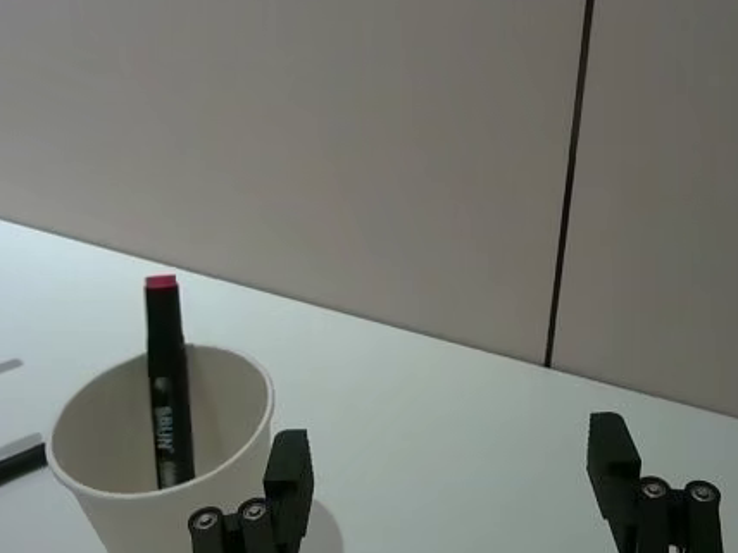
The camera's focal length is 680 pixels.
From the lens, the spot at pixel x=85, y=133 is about 56 centimeters away.
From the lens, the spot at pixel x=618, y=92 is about 34 centimeters away.
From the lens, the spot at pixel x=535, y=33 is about 35 centimeters away.
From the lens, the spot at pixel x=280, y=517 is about 15 centimeters away.
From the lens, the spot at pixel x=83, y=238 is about 63 centimeters away.
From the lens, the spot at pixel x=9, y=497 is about 43 centimeters away.
